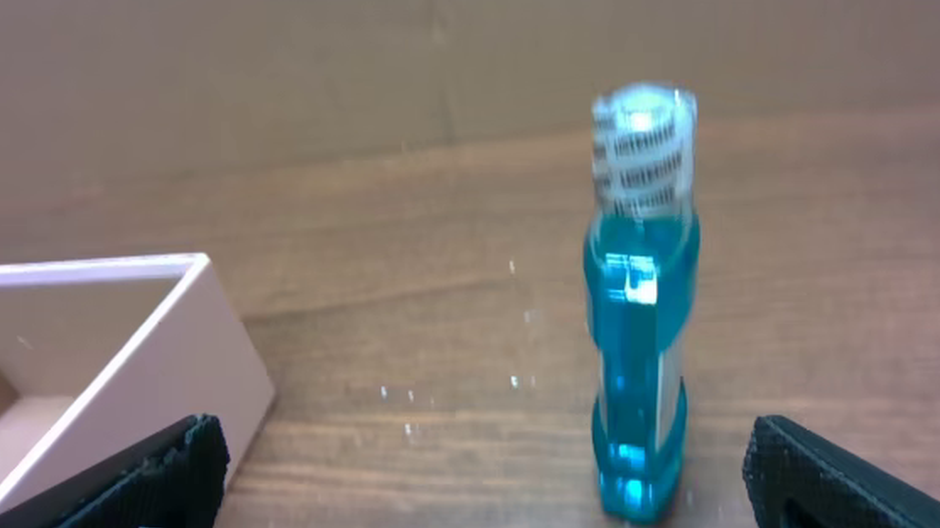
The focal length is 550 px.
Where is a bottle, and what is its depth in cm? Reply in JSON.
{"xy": [642, 242], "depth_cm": 17.1}
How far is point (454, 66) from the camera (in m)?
0.562
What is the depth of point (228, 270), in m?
0.460
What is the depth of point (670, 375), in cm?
19.5
